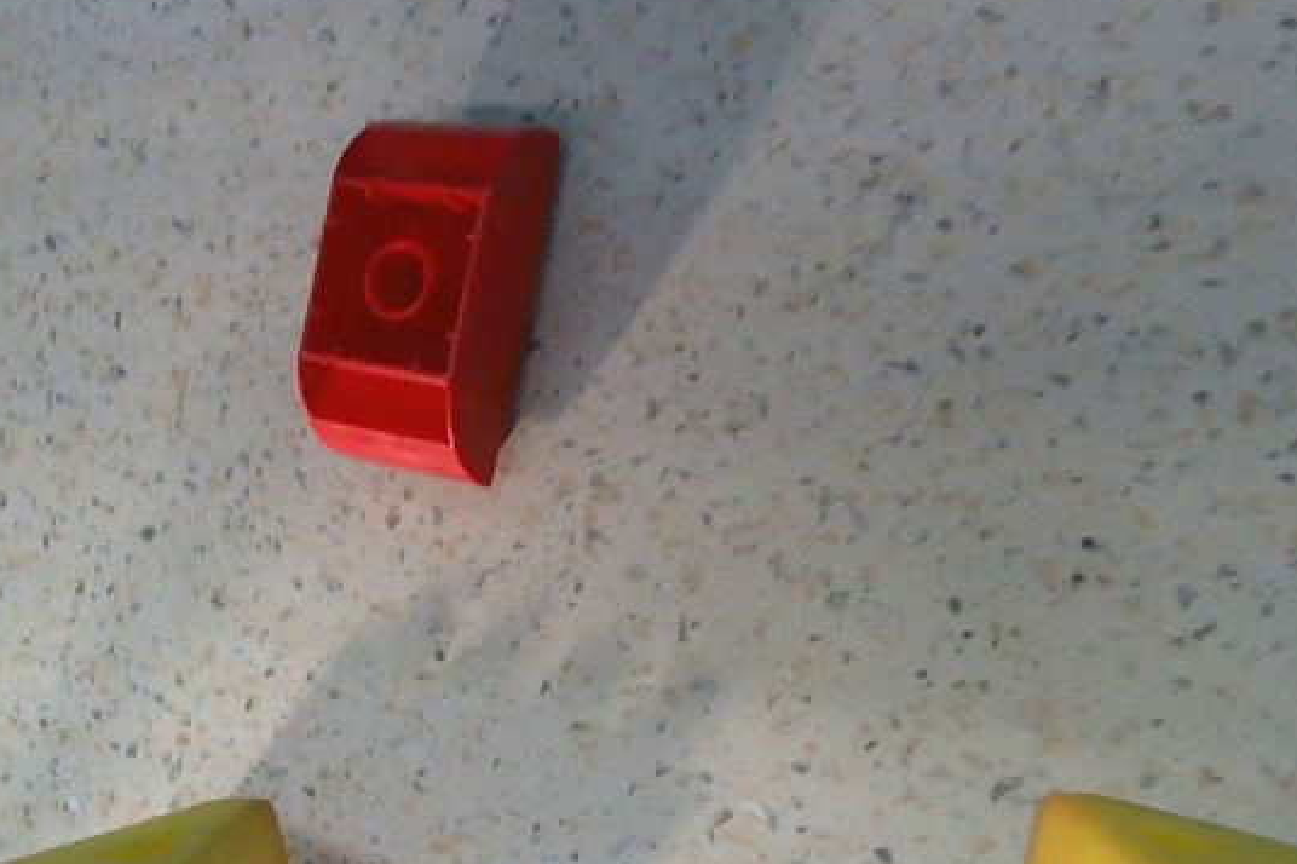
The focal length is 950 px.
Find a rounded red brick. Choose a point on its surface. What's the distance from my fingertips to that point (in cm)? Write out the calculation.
Where the fingertips would meet: pixel (654, 848), depth: about 9.3 cm
Rounded red brick: pixel (427, 298), depth: about 15.4 cm
Ahead = object depth - fingertip depth = 15.4 - 9.3 = 6.1 cm
Right of the fingertips: about -3.6 cm
Down from the fingertips: about -6.7 cm
Distance = sqrt(ahead^2 + right^2 + down^2) = sqrt(6.1^2 + (-3.6)^2 + (-6.7)^2) = 9.7 cm
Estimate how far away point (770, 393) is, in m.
0.156
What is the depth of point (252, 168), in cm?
19.7
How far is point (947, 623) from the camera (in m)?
0.144
